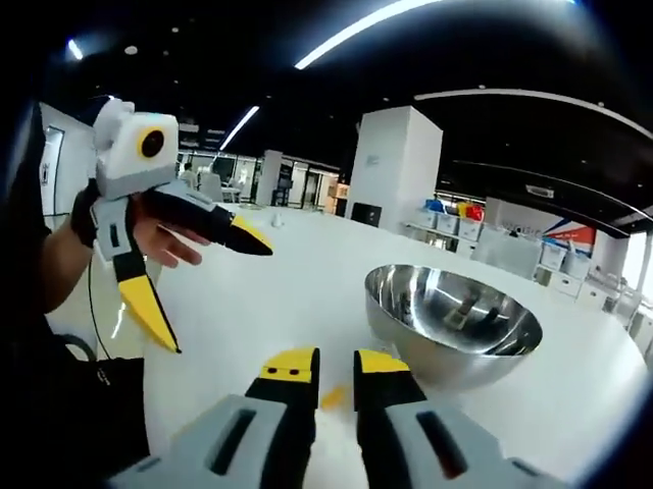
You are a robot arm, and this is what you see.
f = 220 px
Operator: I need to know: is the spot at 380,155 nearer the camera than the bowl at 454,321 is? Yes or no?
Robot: No
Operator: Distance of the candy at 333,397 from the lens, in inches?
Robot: I'd estimate 6.1 in.
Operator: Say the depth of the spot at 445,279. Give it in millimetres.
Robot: Maybe 255 mm.
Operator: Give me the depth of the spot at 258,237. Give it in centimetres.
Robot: Somewhere near 19.1 cm.
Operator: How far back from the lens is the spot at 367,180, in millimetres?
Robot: I'd say 3281 mm.
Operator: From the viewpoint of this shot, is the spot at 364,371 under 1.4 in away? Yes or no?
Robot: No
